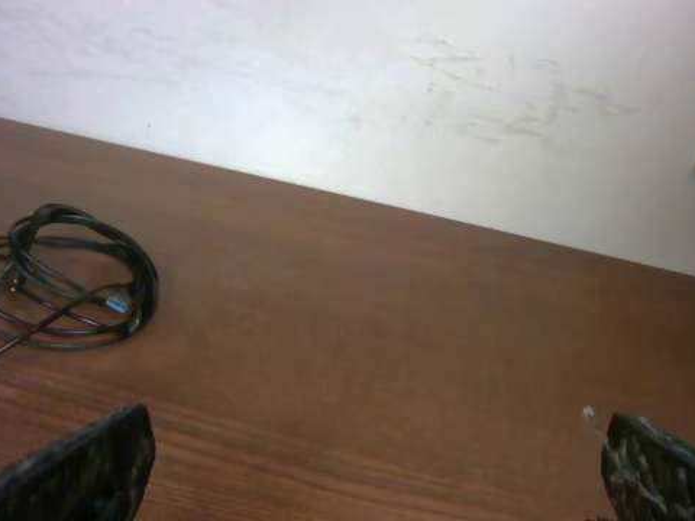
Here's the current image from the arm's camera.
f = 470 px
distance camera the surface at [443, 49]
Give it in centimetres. 53.1 centimetres, roughly.
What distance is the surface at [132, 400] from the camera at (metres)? Maybe 0.297 metres.
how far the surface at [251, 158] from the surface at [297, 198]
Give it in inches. Best guess: 3.7 inches.
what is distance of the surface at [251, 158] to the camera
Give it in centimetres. Roughly 63.1 centimetres.
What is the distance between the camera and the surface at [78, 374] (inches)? It's 12.1 inches away.
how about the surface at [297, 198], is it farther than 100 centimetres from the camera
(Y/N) N.
